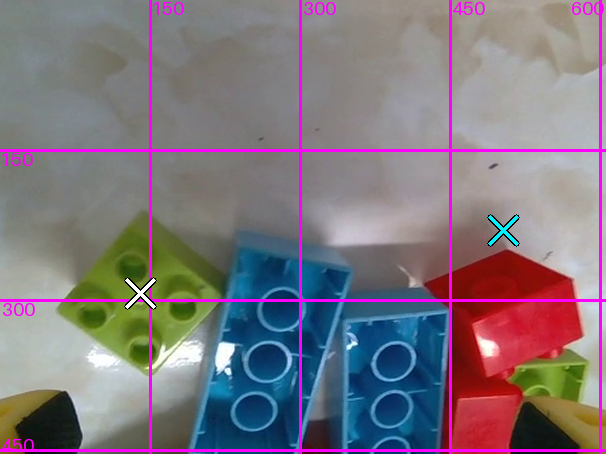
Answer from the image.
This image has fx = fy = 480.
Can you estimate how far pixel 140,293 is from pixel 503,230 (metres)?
about 0.116 meters
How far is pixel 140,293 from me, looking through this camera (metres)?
about 0.123 meters
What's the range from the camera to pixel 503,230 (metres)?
about 0.159 meters
